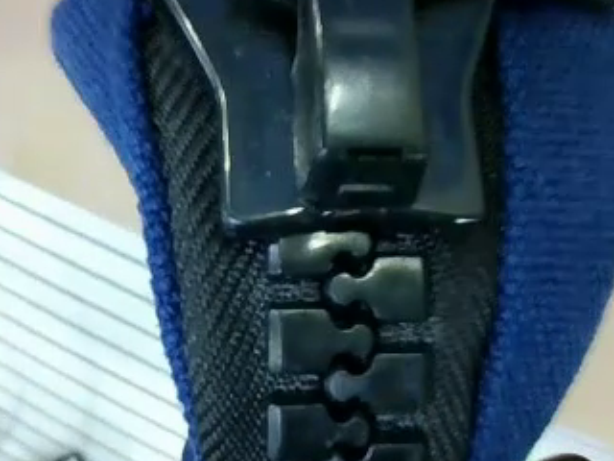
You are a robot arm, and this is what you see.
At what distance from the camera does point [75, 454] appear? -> 652 millimeters.
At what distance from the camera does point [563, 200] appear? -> 63 millimeters.
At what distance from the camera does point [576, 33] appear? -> 64 millimeters.
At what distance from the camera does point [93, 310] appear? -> 580 millimeters.
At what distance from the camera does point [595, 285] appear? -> 66 millimeters.
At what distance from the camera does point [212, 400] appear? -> 63 millimeters.
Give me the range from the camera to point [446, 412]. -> 64 millimeters.
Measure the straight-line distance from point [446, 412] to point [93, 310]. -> 555 millimeters.
